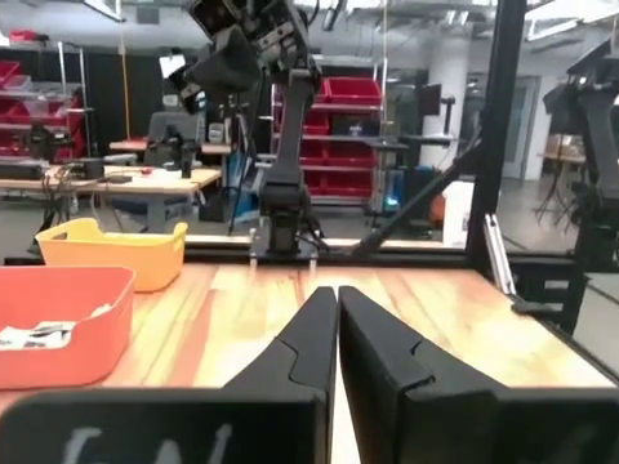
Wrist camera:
Along the viewing direction, how far away is the point at (48, 364)? Give it in mm. Answer: approx. 377 mm
Range to the point at (5, 59)? Give it in mm. Answer: approx. 3895 mm
Which of the two, the point at (485, 358) or the point at (506, 316), is further from the camera? Answer: the point at (506, 316)
What is the depth value of the point at (466, 124)? Give it in mm. Answer: approx. 4064 mm
Work out how far the point at (399, 386) is from the camera's viewpoint. Give it in mm. Answer: approx. 61 mm
